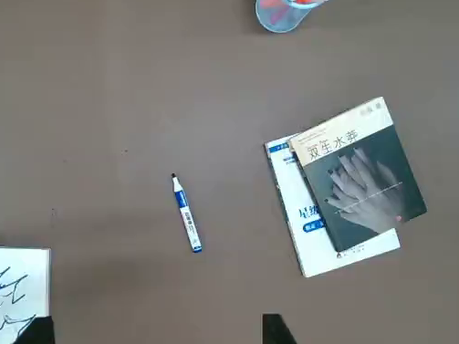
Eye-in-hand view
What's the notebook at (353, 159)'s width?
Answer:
6.4 inches
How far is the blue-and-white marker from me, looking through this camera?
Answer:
About 22.9 inches from the camera.
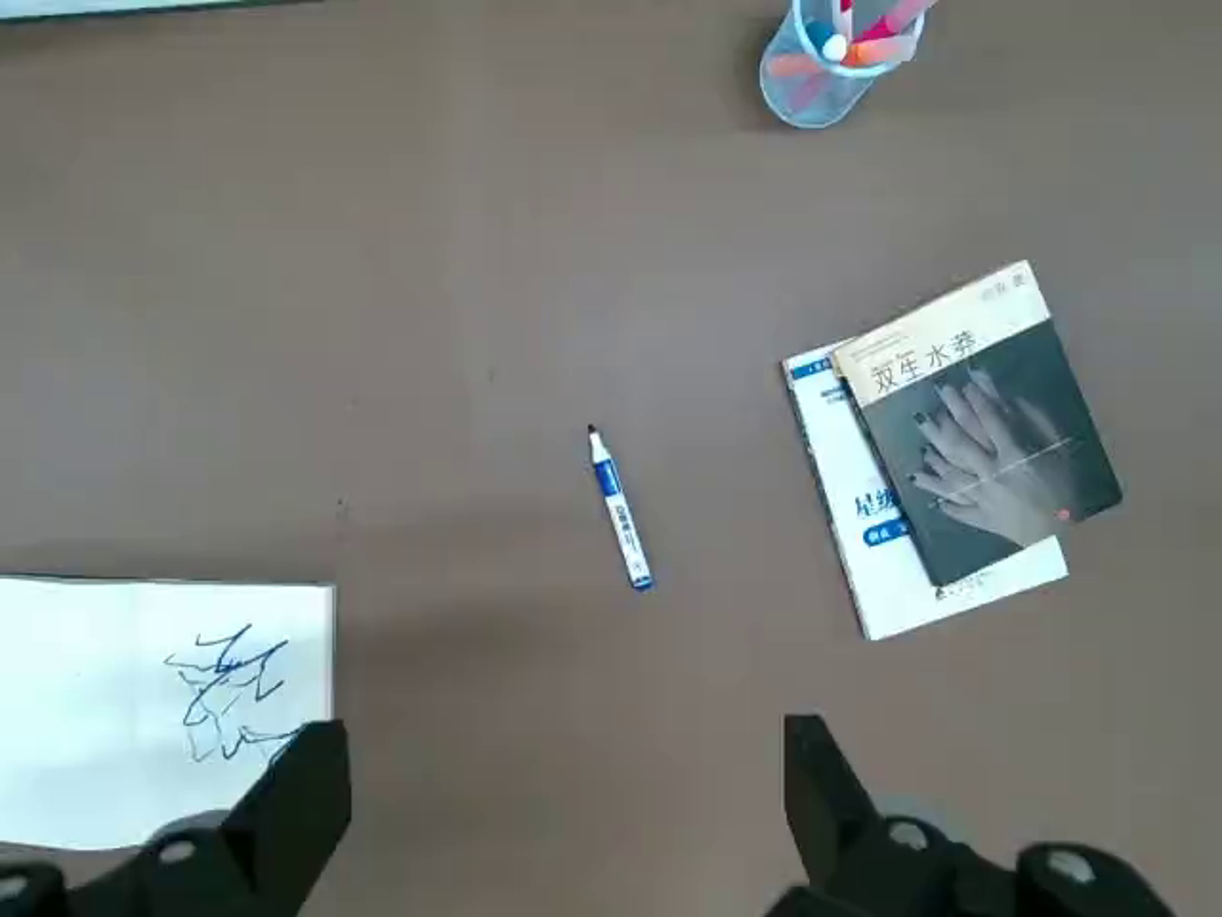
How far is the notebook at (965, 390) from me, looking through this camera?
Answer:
About 22.6 inches from the camera.
